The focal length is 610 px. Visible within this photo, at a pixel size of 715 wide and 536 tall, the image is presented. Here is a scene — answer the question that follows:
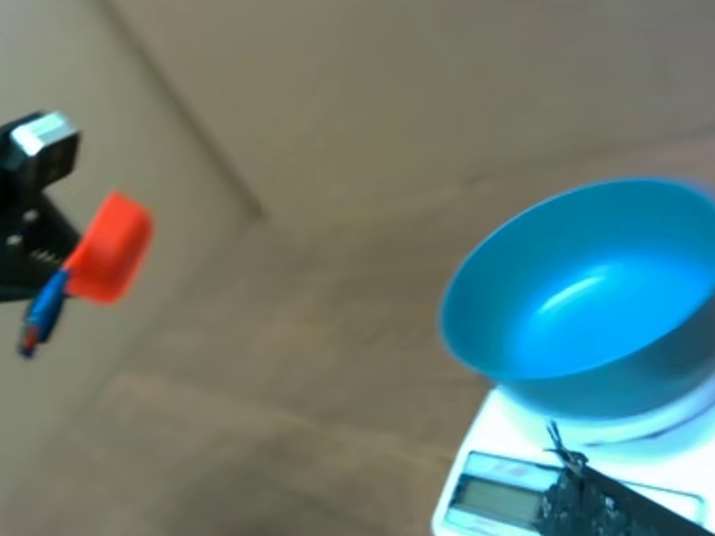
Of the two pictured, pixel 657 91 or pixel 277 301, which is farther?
pixel 277 301

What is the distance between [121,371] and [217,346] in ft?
0.778

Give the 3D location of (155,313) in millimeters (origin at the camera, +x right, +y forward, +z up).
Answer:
(-343, 997, -77)

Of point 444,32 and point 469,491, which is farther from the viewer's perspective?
point 444,32

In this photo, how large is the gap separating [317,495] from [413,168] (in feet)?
1.532

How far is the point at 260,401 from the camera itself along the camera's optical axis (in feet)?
2.165

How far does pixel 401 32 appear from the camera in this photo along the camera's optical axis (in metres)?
0.691

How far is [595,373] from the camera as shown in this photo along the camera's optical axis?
324 millimetres

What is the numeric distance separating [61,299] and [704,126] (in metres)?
0.575

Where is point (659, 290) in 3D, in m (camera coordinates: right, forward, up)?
(0.187, 0.418, -0.014)

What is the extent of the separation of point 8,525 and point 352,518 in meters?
0.584

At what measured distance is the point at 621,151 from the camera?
25.35 inches

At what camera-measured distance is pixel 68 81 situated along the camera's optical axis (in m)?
0.908

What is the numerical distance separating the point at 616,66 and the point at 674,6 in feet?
0.225

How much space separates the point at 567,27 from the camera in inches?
23.53

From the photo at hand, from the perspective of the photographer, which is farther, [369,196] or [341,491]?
[369,196]

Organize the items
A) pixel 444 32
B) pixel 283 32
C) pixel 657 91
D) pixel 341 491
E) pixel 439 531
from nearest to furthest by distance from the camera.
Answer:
pixel 439 531 → pixel 341 491 → pixel 657 91 → pixel 444 32 → pixel 283 32

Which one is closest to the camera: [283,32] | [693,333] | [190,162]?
[693,333]

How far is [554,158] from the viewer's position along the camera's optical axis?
0.704 m

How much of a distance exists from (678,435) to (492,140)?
0.441 metres

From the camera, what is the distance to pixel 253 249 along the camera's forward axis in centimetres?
103.4

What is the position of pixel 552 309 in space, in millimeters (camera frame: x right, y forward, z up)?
(134, 458, -29)

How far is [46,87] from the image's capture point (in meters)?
0.888
